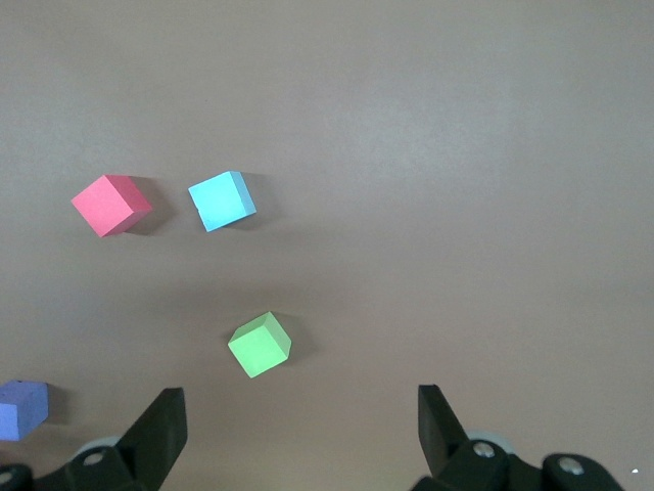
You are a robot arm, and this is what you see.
**Question:** If this photo were printed on thin paper and viewed from the back against a light, which side would the light blue block located at (223, 202) be on, left or right?
**Answer:** right

**Question:** In a per-half count of items, which half's total, left or right, does the light blue block located at (223, 202) add to?
**Answer:** left

**Question:** In a y-up frame laid over the photo, is the y component of the offset vector from the purple block located at (24, 399) toward the light blue block located at (223, 202) positive or negative?
**Answer:** positive

**Question:** If the arms must not cross, with one working from the image's left and the other from its right, which object goes to the left arm, the purple block located at (24, 399) or the green block located at (260, 343)?
**Answer:** the purple block

**Question:** If a tool sweeps the pink block located at (112, 204) leftward in the camera image, does the pink block located at (112, 204) get closer to the green block located at (260, 343)?
**Answer:** no

